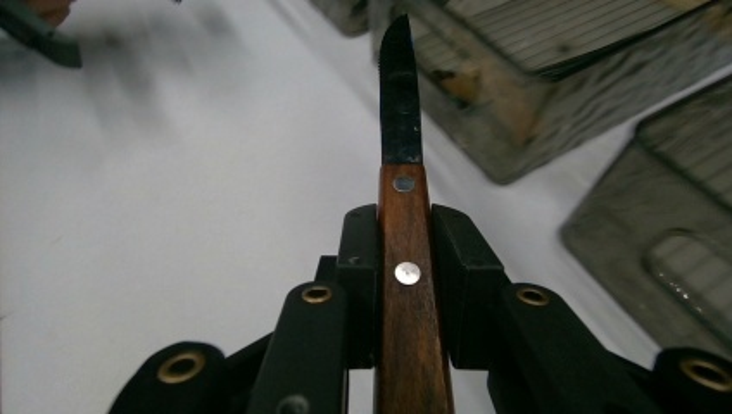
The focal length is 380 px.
- What's the range from the camera to the point at (358, 69) in cm? Return JSON.
- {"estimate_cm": 28.4}
- Give me the depth of the brown wooden handle @ (403, 292). (Unit: cm) Return JSON.
- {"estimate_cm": 7.7}
- What's the range from the camera to the dark blade @ (399, 104) in cm? Return JSON.
- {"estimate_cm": 12.8}
